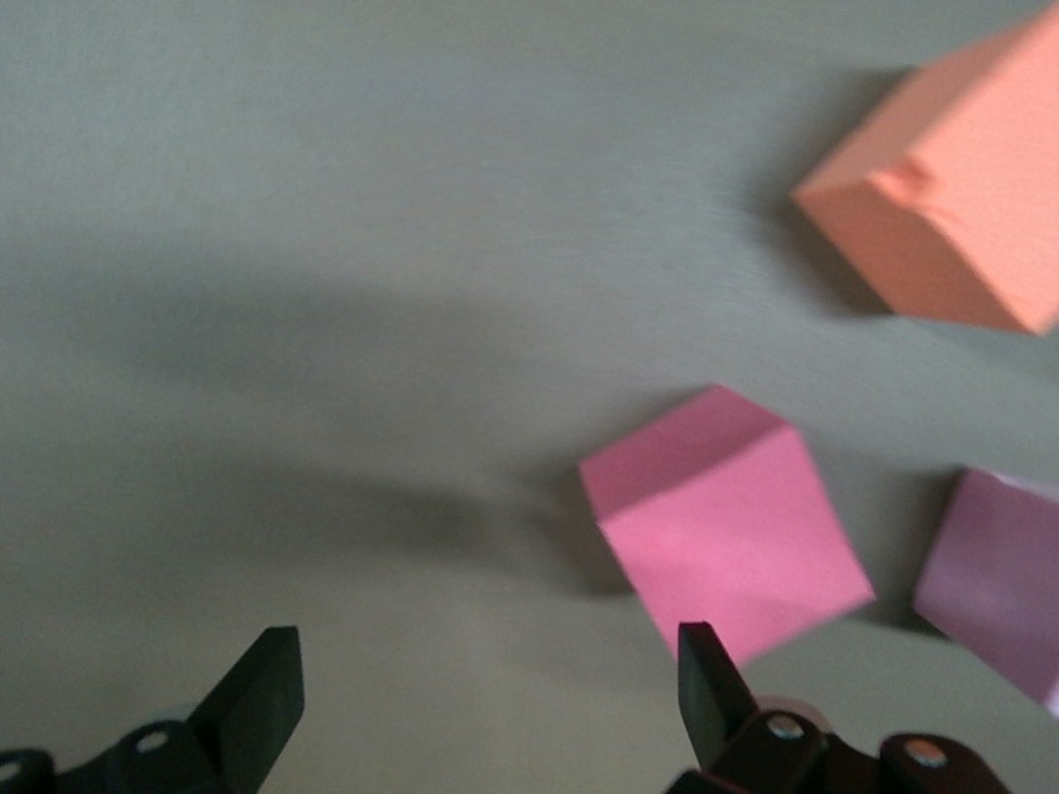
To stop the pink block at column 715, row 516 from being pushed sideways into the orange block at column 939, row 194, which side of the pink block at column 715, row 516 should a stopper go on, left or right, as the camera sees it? right
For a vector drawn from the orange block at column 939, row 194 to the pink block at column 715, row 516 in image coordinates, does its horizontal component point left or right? left
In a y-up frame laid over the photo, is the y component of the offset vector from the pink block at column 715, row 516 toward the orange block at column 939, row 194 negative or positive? positive
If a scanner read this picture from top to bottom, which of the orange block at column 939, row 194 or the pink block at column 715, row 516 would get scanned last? the pink block
